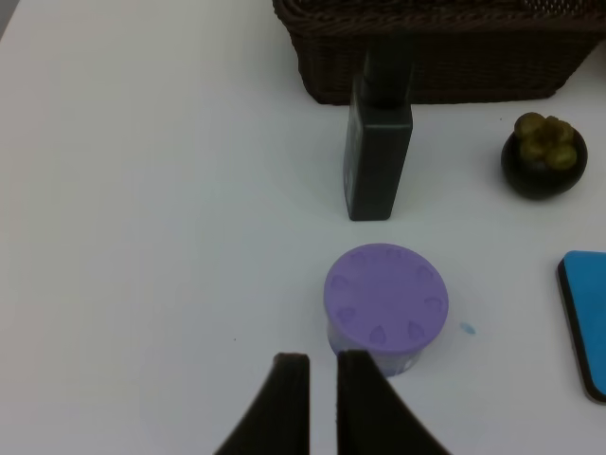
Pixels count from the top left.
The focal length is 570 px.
Does the dark basket at (480, 49) need moving right or left to be centred horizontally in the frame?
1: left
2: right
=> 1
Would a person carrying the purple-lidded tub at (385, 298) over to the dark basket at (480, 49) have to move it toward the right or the left side of the photo?
1: right
2: left
=> 1
Down or up — which way should the gripper shift in the frame to retreat from the dark basket at (480, 49)?
1: up
2: down
=> 2
Which horizontal way, in image terms, does the bottle need to be moved to align with the gripper?
1: right
2: left
=> 2
Looking at the picture, is the purple-lidded tub at (385, 298) down or up from the bottle? Just say which.
1: up
2: down
=> 2
